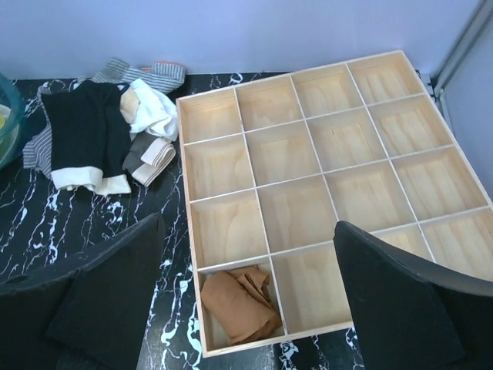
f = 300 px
Query: What left-right shift would put the TCP in line with the wooden tray at [290, 154]?
A: left: 7.6 centimeters
B: right: 7.6 centimeters
Result: B: right: 7.6 centimeters
Query: left/right distance from the fingertips to the brown cloth at [235, 294]
Measure in centimeters.
Result: left: 1.8 centimeters
Query: What is the depth gap between the gripper fingertips and the wooden tray at [290, 154], along the approach direction only?
A: 114.9 centimeters
B: 74.9 centimeters
C: 48.8 centimeters
D: 31.8 centimeters
Result: D: 31.8 centimeters
Query: How far must the end effector move forward until its tips are level with the brown cloth at [235, 294]?
A: 7.6 centimeters
B: 3.6 centimeters
Result: A: 7.6 centimeters
